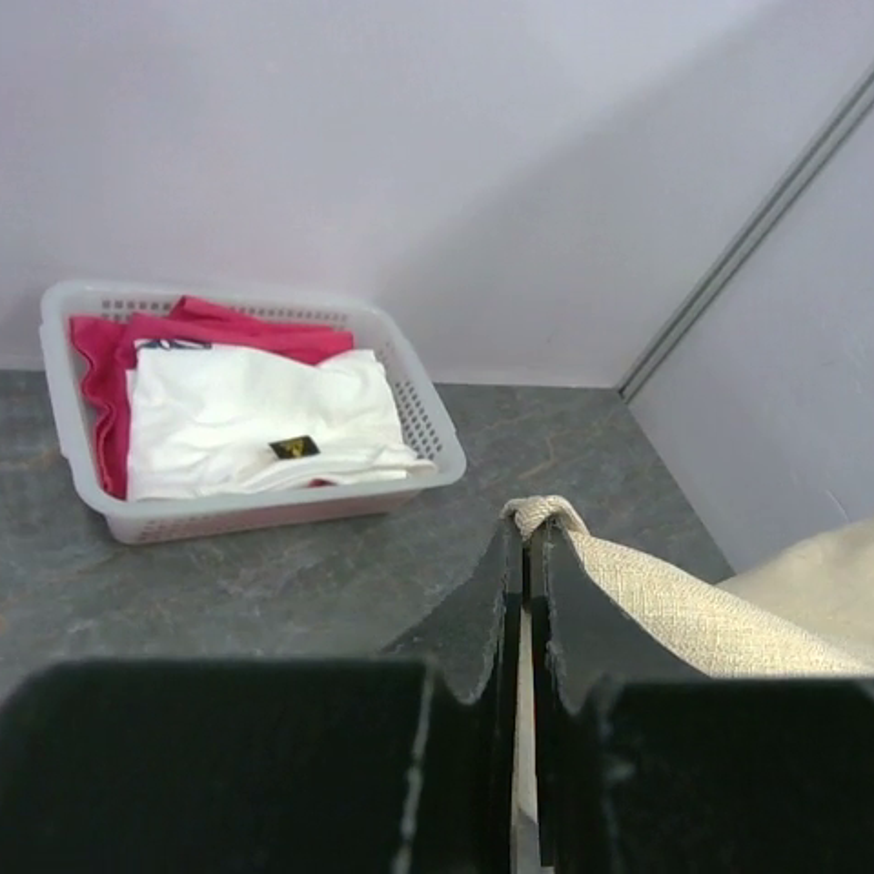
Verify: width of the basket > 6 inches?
yes
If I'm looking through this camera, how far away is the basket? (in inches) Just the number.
20.7
